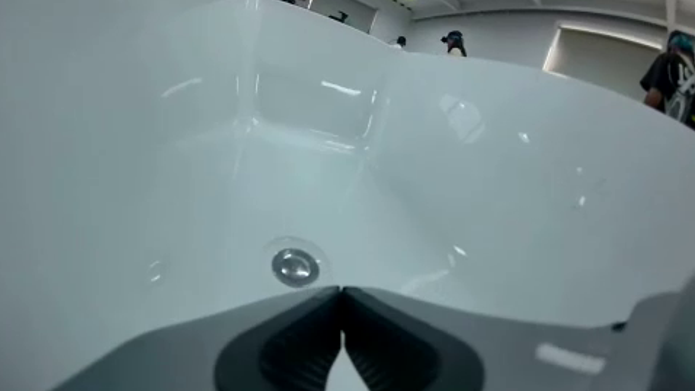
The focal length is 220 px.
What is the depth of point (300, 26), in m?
0.678
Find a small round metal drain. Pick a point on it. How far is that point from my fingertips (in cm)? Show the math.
Where the fingertips would meet: pixel (351, 276), depth ≈ 11.0 cm
Small round metal drain: pixel (292, 266), depth ≈ 28.4 cm
Forward = object depth − fingertip depth = 28.4 − 11.0 = 17.4 cm
Right of the fingertips ≈ -6.8 cm
Down from the fingertips ≈ 7.1 cm
Straight-line distance = √(forward² + right² + down²) = √(17.4² + (-6.8)² + 7.1²) = 20.0 cm
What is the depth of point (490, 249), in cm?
38.3
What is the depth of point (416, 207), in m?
0.573
